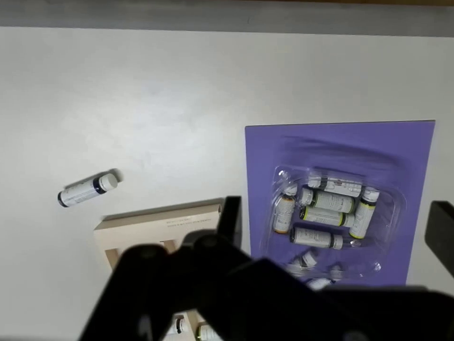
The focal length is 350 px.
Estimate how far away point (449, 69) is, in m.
0.448
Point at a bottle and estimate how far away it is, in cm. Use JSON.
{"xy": [93, 187], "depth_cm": 46.7}
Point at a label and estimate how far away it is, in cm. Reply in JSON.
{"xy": [285, 206], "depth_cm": 48.7}
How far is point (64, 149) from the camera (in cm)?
46.3
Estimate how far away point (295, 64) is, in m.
0.434
